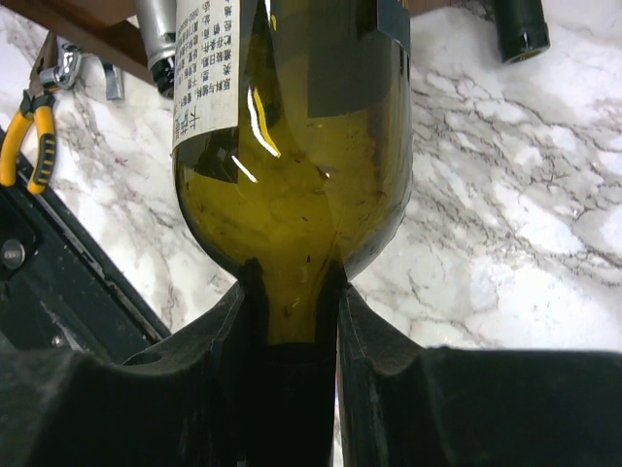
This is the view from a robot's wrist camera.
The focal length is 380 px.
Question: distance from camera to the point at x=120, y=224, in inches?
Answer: 14.3 inches.

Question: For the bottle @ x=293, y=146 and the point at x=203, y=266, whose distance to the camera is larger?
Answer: The point at x=203, y=266.

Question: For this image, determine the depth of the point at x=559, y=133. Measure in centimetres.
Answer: 27.2 centimetres.

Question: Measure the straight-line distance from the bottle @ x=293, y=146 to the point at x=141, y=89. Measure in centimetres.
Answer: 32.4 centimetres.

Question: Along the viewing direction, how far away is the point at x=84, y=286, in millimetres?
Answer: 377 millimetres.

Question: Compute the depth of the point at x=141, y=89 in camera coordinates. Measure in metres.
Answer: 0.352 metres.

